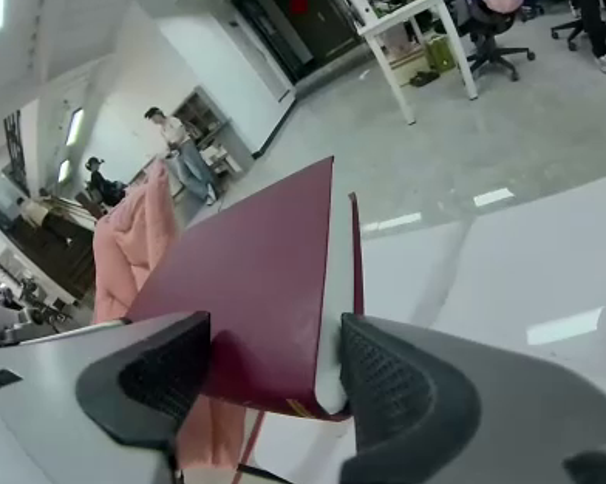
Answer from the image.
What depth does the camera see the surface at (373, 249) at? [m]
roughly 0.55 m
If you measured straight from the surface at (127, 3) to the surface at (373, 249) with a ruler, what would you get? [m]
roughly 4.10 m
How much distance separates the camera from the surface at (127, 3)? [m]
roughly 1.57 m
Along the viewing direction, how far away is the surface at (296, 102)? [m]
roughly 4.58 m
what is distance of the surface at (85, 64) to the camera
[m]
roughly 1.80 m
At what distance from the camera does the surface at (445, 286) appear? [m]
roughly 0.41 m
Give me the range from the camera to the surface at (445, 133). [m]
roughly 1.32 m
